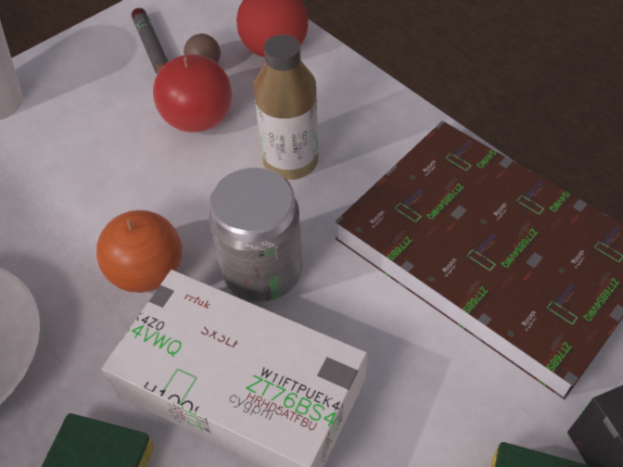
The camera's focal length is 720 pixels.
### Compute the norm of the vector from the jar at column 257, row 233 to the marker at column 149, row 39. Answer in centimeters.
~36.0 cm

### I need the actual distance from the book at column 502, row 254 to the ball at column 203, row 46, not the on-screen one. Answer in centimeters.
Somewhere around 37.8 cm.

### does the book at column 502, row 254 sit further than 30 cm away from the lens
yes

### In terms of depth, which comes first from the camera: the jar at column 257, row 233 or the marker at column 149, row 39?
I'd say the jar.

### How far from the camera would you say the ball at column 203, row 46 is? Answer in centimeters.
The depth is 75.5 cm.

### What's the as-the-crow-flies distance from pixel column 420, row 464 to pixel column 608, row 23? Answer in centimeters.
About 195.3 cm, straight-line.

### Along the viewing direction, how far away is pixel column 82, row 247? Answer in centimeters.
The depth is 65.5 cm.

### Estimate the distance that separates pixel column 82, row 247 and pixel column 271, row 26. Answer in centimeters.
It's about 29.2 cm.

